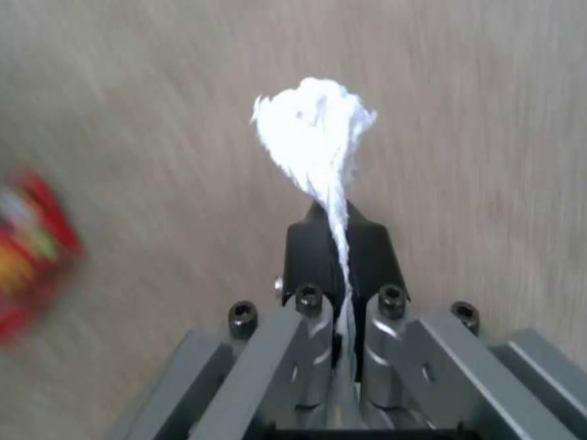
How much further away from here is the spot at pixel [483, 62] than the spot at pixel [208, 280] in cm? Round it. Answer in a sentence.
It's 4cm deeper.

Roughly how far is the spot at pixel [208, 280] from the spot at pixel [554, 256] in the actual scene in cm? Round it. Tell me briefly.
approx 21cm

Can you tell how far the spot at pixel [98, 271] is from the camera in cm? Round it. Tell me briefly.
About 20cm from the camera.

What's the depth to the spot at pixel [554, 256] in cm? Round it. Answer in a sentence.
It's 20cm away.

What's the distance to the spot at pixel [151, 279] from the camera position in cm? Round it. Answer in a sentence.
The depth is 20cm.

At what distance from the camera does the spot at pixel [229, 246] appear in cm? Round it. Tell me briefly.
21cm.

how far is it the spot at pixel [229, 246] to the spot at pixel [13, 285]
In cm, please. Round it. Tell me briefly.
Somewhere around 12cm.

